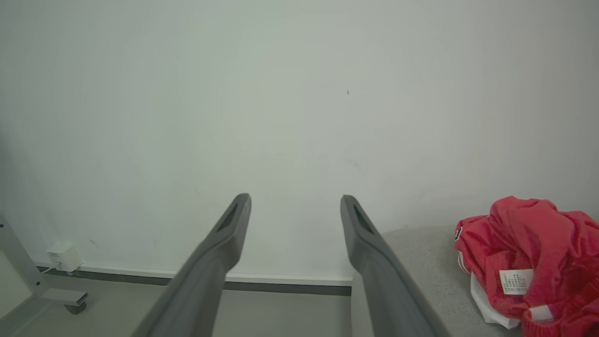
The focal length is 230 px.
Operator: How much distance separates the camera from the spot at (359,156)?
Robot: 54.0 cm.
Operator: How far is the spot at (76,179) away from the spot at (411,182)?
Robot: 97.1 cm.
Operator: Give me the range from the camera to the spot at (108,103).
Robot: 57.5 cm.
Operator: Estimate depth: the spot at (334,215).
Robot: 61.6 cm.
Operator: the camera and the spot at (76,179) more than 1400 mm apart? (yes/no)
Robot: No.
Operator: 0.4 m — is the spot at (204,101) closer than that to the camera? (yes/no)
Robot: No.
